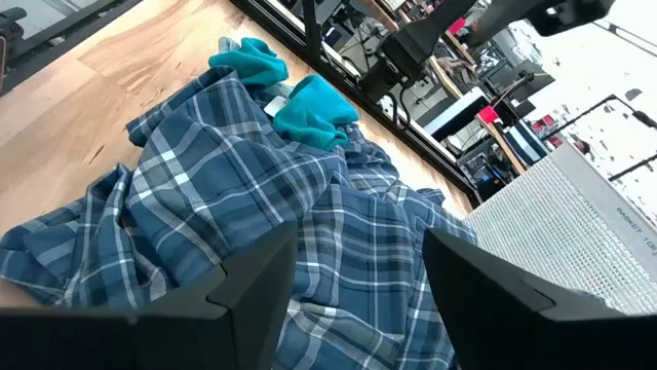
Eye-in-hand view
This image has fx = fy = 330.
how much left or right till im lined up with the plaid shirt seen at (257, 195)
In cm, please. -> 4.2 cm to the left
How far is it, along the gripper's heading, from the fingertips to the plaid shirt seen at (257, 195)? In cm, please. -> 4.8 cm
